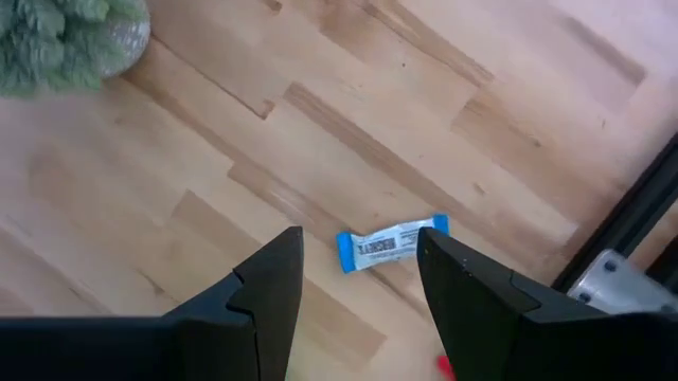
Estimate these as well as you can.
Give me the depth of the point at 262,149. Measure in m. 0.298
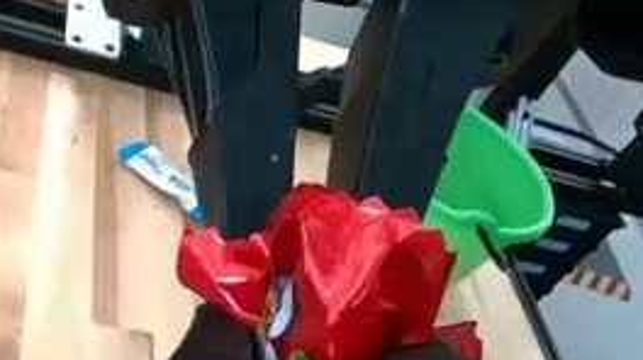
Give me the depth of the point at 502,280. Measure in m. 0.766
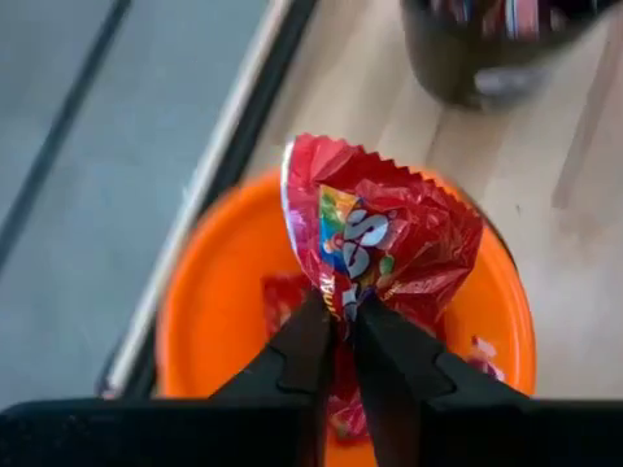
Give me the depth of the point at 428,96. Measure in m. 0.336
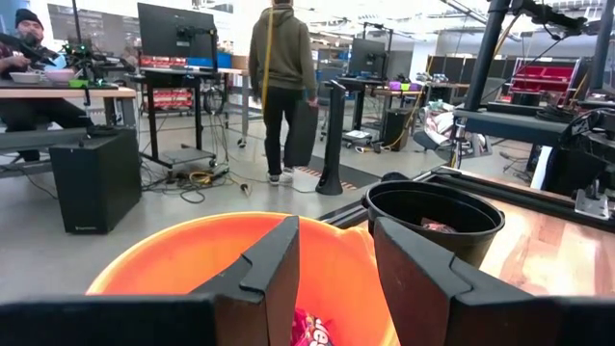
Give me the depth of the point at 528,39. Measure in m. 4.785
